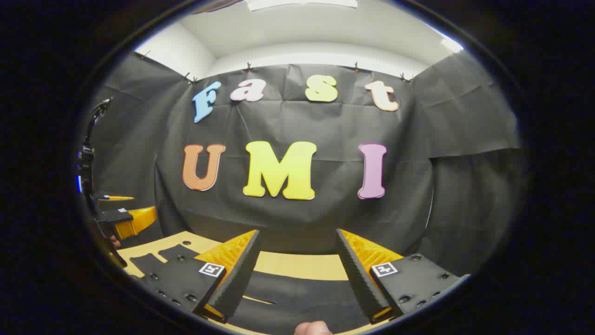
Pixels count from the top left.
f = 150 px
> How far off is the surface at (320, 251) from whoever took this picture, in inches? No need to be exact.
26 inches
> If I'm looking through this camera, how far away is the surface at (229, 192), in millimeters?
689 millimeters
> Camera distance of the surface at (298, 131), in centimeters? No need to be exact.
72 centimeters
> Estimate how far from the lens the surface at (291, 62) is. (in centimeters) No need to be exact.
84 centimeters
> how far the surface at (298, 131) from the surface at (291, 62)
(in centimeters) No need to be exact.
72 centimeters
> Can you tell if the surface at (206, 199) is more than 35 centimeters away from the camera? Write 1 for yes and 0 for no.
1
